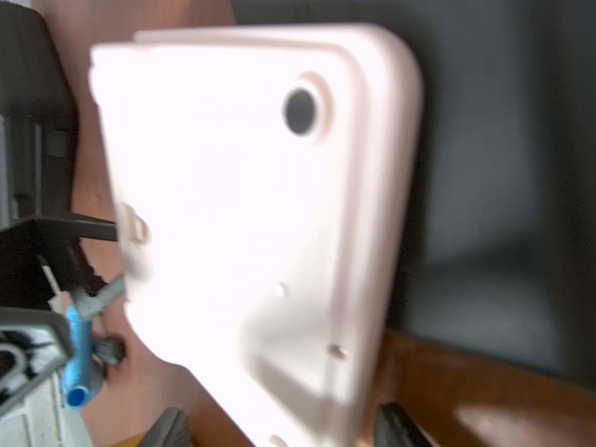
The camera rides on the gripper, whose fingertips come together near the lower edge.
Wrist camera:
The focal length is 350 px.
lateral and vertical TCP move to the calculator at (263, 247) = Left: 0.6cm, up: 4.3cm
the calculator at (263, 247) axial distance ahead of gripper = 1.8cm
